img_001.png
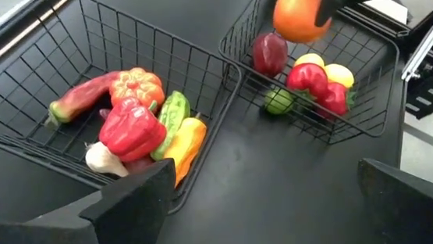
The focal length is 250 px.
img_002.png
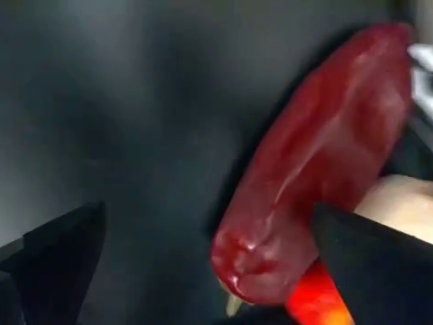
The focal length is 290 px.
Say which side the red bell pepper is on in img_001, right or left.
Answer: Left
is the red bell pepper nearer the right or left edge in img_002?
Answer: Right
